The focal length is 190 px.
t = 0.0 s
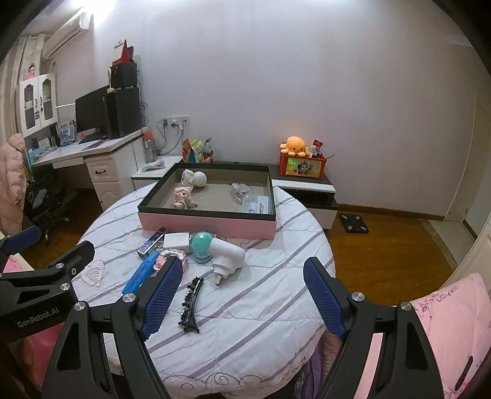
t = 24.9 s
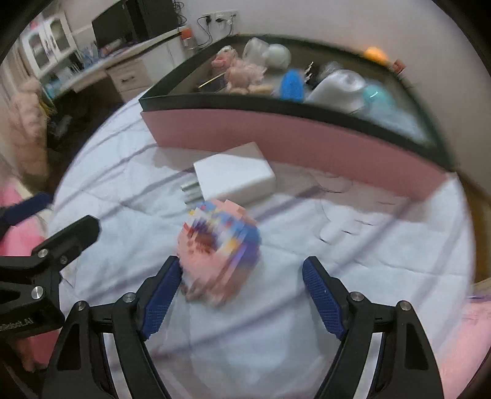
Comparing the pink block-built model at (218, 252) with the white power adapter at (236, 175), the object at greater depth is the white power adapter.
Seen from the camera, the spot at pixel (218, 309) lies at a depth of 0.103 m.
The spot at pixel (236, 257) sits 0.094 m from the camera.
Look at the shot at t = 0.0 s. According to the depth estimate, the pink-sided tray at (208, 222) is 0.351 m from the camera.
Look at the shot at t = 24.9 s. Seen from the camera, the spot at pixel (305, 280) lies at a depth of 0.103 m.
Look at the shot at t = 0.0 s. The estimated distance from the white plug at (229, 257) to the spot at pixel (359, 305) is 0.230 m.
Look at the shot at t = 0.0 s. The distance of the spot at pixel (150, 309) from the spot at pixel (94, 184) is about 1.493 m.
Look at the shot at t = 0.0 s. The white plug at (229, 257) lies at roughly 0.281 m from the camera.
